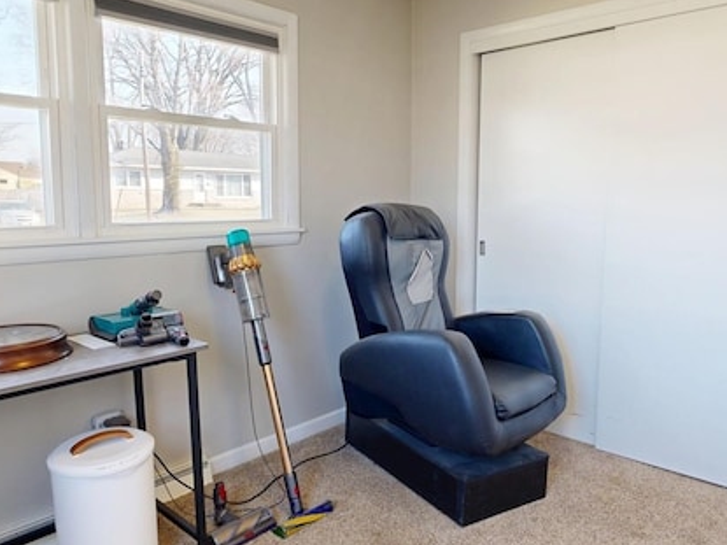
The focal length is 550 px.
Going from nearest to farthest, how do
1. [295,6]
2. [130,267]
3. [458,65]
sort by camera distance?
[130,267]
[295,6]
[458,65]

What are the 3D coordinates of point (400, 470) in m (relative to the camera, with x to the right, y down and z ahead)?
(0.16, 0.84, 2.40)

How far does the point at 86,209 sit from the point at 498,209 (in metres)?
2.04

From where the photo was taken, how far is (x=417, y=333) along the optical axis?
6.91ft

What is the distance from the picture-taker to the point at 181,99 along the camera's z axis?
2.32 m

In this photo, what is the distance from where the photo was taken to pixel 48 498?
1.97 meters

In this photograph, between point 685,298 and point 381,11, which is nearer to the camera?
point 685,298

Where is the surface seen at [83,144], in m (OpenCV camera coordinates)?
(-1.01, -0.46, 1.97)

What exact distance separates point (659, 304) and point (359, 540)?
1.65m

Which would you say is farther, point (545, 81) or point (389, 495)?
point (545, 81)

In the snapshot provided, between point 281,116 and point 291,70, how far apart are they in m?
0.22

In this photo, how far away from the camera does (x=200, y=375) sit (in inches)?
94.3

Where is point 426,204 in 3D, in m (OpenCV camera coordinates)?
(0.37, -0.41, 3.30)

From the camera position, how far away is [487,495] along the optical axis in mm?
2124

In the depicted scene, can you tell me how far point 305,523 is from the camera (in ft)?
6.92

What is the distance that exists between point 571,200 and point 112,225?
83.3 inches

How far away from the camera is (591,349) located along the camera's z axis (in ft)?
9.19

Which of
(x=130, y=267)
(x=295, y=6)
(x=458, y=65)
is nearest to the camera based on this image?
(x=130, y=267)

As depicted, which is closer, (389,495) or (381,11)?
(389,495)

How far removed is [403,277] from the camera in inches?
101

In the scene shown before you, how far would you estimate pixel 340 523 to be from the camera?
2.13 metres

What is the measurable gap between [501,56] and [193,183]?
1743 millimetres

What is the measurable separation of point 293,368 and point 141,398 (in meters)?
0.85
